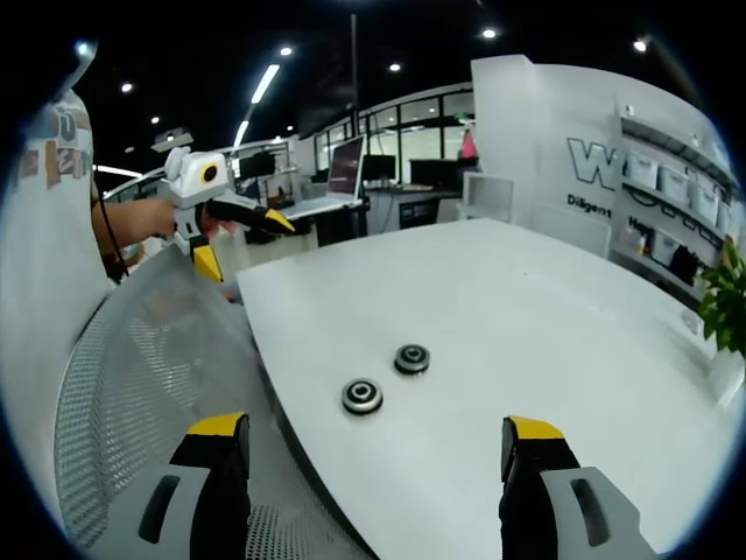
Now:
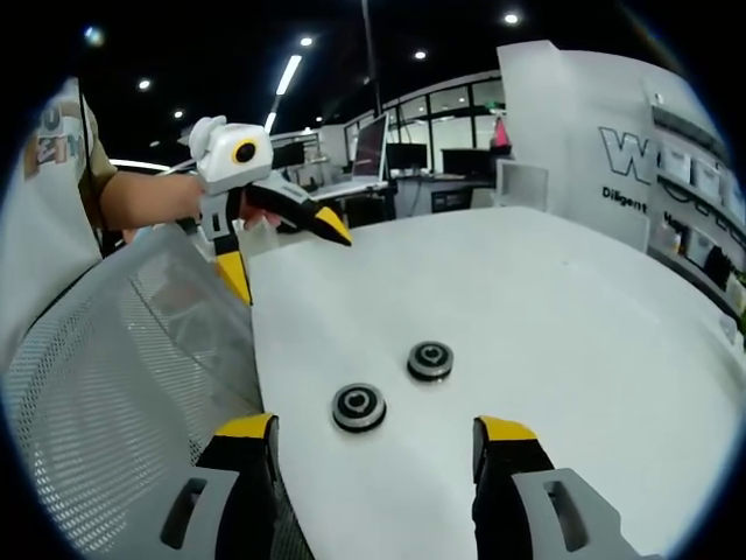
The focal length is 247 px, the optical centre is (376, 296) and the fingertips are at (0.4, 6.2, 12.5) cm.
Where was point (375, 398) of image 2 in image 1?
[375, 389]
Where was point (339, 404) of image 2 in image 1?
[348, 393]
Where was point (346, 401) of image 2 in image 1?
[353, 391]
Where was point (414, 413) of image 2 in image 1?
[404, 399]
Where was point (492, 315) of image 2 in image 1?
[461, 321]
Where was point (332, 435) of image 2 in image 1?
[342, 418]
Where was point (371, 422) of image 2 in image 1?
[373, 407]
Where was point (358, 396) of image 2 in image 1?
[362, 387]
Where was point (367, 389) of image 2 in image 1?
[368, 382]
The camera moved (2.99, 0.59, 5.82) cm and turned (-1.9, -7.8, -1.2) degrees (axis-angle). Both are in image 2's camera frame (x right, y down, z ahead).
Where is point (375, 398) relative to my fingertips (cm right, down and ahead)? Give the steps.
Same point in image 1: (375, 389)
Lens distortion: small
Corrected for the turn = (375, 389) rotated by (1.9, 7.8, 1.2) degrees = (407, 381)
Disparity in x = 407 − 375 = 32 px
Pixels from centre = 407 − 376 = 31 px
Depth = (focal length × move right − pixels from centre × move ahead) ÷ disparity = (247 × 2.99 − 31 × 5.82) ÷ 32 = (738.53 − 180.42) ÷ 32 = 558.11 ÷ 32 = 17.4 cm
Right of the camera ≈ 0.0 cm
Down from the camera ≈ 7.7 cm
Offset = (right, down, depth) − fingertips = (0.0, 7.7, 17.4) − (0.4, 6.2, 12.5) = (-0.4, 1.5, 4.9) cm
Between the fingers? no
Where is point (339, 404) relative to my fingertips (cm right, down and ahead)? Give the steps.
Same point in image 1: (348, 393)
Lens distortion: small
Corrected for the turn = (348, 393) rotated by (1.9, 7.8, 1.2) degrees = (380, 383)
Disparity in x = 380 − 339 = 41 px
Pixels from centre = 380 − 376 = 4 px
Depth = (focal length × move right − pixels from centre × move ahead) ÷ disparity = (247 × 2.99 − 4 × 5.82) ÷ 41 = (738.53 − 23.28) ÷ 41 = 715.25 ÷ 41 = 17.4 cm
Right of the camera ≈ -2.8 cm
Down from the camera ≈ 8.3 cm
Offset = (right, down, depth) − fingertips = (-2.8, 8.3, 17.4) − (0.4, 6.2, 12.5) = (-3.2, 2.1, 4.9) cm
Between the fingers? no
